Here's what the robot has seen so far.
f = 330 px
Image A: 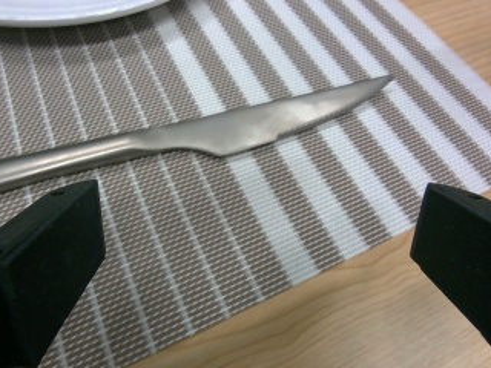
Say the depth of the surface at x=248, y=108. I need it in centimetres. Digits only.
15.1
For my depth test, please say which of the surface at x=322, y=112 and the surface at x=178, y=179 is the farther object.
surface at x=322, y=112
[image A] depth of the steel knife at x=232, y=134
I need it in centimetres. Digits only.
14.3
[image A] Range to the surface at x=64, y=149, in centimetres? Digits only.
12.8
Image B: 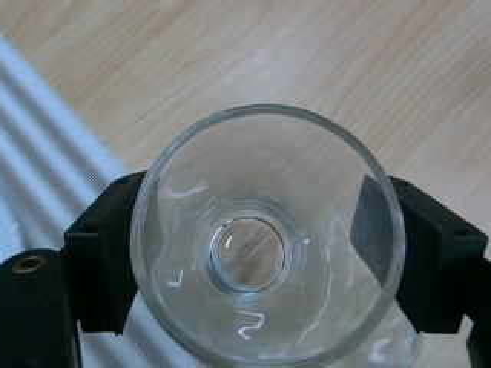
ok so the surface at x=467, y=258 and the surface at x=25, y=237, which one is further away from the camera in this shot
surface at x=25, y=237
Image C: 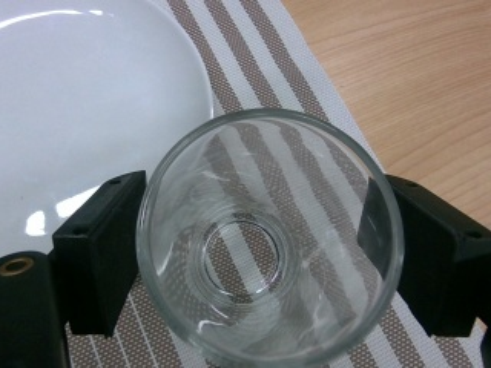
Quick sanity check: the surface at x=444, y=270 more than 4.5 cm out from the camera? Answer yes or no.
yes
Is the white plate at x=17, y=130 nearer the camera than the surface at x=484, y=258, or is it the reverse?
surface at x=484, y=258
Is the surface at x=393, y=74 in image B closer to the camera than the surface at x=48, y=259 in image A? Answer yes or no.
no
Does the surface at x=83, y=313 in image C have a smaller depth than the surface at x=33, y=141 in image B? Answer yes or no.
yes
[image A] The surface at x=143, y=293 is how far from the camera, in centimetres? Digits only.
11.0
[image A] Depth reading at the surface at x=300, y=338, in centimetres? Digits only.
11.1
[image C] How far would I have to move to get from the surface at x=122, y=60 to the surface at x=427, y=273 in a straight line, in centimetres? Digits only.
20.0
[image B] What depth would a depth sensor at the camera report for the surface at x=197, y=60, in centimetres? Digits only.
26.3
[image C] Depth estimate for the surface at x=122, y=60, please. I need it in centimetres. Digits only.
20.5
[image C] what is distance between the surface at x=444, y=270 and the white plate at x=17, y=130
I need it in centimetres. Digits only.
22.0
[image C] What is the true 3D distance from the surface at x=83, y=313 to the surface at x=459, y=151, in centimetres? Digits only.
22.3
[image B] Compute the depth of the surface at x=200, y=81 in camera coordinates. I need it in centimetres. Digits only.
25.8
